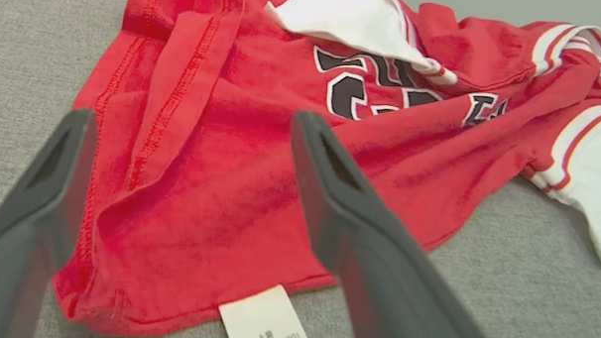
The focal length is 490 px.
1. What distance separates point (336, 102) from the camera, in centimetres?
It's 28.4 cm away.
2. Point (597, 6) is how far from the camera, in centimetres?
It's roughly 94.5 cm from the lens.
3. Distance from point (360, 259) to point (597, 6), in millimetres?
Roughly 1047 mm in a straight line.
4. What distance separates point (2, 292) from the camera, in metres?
Depth: 0.061 m.
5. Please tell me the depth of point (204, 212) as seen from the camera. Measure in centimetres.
19.3 cm, roughly.
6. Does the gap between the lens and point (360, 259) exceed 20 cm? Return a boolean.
False
